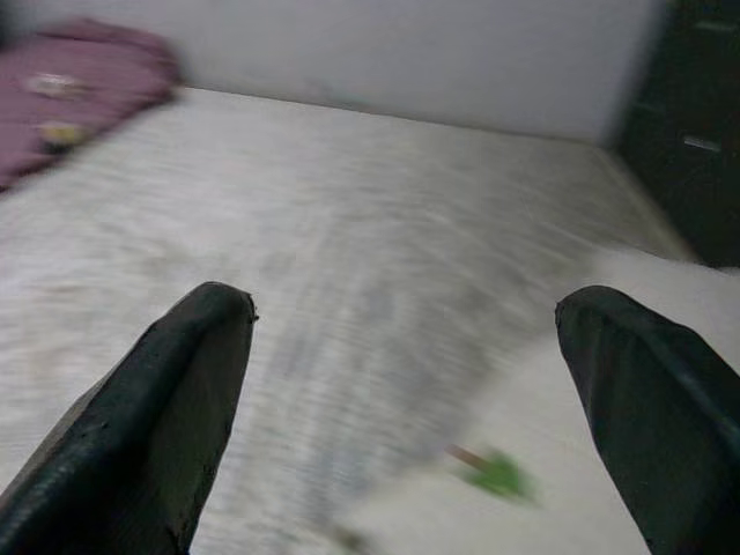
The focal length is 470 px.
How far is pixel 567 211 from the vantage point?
95.7 centimetres

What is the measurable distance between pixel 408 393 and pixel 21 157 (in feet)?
2.810

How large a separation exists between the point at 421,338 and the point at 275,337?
0.189 m

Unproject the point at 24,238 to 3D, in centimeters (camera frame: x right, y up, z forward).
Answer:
(-53.6, 5.7, 72.4)

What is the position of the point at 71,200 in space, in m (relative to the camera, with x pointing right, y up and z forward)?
(-0.529, 0.133, 0.825)

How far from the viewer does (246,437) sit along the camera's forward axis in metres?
0.476

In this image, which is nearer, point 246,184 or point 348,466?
point 348,466

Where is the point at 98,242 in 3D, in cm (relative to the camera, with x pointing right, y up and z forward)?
(-42.5, 5.2, 73.2)

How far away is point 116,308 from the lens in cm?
61.3

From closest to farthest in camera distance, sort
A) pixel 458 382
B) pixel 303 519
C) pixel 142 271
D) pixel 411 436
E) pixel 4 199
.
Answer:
1. pixel 303 519
2. pixel 411 436
3. pixel 458 382
4. pixel 142 271
5. pixel 4 199

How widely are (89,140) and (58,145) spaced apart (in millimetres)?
85

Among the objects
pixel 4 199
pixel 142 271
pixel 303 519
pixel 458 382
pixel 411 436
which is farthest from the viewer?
pixel 4 199

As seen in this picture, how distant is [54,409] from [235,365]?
19.97 inches

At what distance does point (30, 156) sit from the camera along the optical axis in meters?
0.888

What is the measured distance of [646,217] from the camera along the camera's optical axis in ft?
3.163

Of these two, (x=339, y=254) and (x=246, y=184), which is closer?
(x=339, y=254)

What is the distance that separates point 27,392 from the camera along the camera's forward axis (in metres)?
0.497

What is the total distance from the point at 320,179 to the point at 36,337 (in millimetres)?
576

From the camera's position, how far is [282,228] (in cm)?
80.8

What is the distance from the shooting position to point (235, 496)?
16.78 inches

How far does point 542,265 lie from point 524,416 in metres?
0.479

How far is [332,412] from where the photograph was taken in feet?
1.675

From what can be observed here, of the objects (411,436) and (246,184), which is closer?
(411,436)
